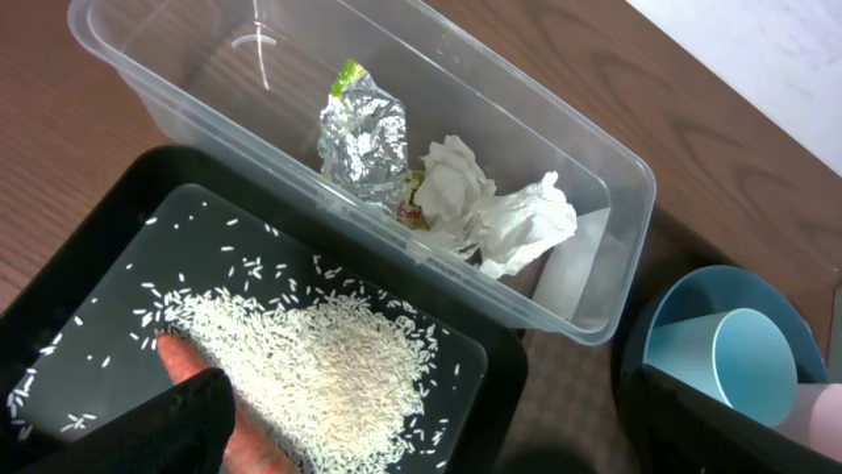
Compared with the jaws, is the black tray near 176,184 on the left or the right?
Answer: Left!
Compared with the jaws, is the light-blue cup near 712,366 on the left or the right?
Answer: Right!
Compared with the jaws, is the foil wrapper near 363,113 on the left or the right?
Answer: Left!
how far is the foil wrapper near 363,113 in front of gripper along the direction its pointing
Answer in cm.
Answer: Still 22.1 cm.
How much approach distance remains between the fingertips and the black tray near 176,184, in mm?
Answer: The black tray near 176,184: 185 mm.
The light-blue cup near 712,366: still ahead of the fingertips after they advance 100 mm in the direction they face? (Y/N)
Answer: Y.
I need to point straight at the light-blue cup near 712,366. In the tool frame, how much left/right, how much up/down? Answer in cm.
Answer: It's 18.6 cm right and 12.2 cm down in the gripper's frame.
